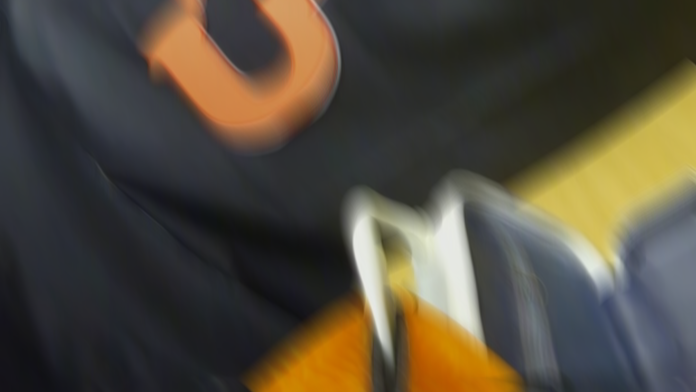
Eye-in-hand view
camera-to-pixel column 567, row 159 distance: 47.8 centimeters
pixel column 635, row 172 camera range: 37.8 centimeters
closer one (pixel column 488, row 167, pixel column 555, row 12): pixel column 555, row 12
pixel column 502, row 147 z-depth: 47.6 centimeters
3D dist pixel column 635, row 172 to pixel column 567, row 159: 11.8 centimeters
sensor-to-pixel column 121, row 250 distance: 61.5 centimeters
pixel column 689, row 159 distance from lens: 30.8 centimeters
